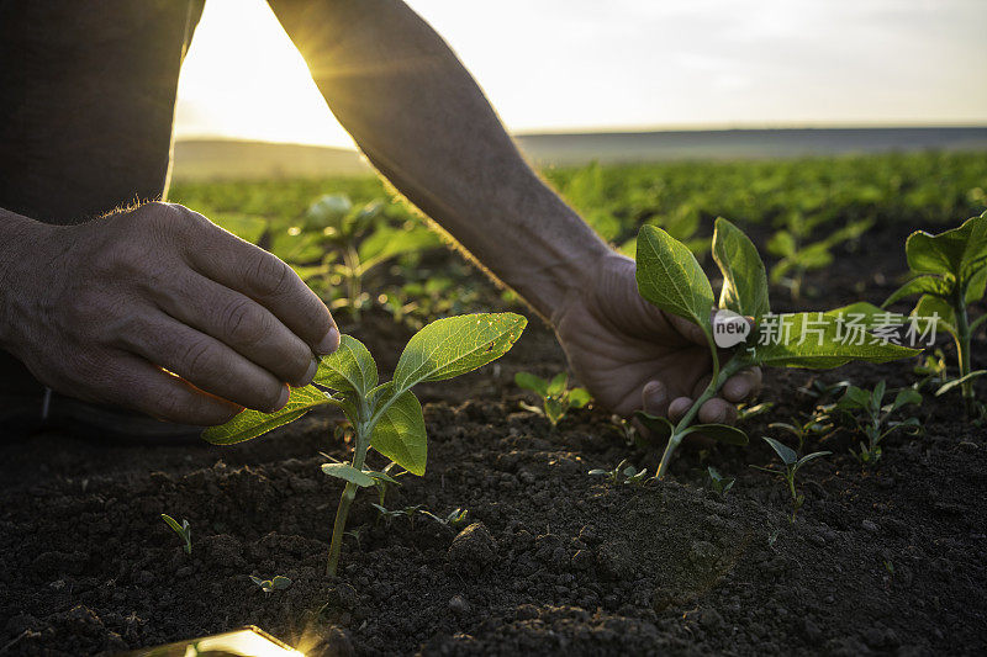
As the crow flies, the plant stem at (x=347, y=498) to the small sprout at (x=383, y=401) is 1.9 inches.
Of pixel (x=452, y=194) and the large green leaf at (x=818, y=343), the one with the larger depth is pixel (x=452, y=194).
Taking depth into account, pixel (x=339, y=30) and the large green leaf at (x=818, y=343) are 14.5 inches apart.
Relative to the camera, the small sprout at (x=383, y=401) sits at a depth of 16.5 inches.
The camera depth at the plant stem at (x=347, y=498) is 15.7 inches.
Relative to the camera, pixel (x=592, y=359) sits at a depth of 22.5 inches.
The distance from pixel (x=452, y=194) to pixel (x=691, y=529) is 11.1 inches.
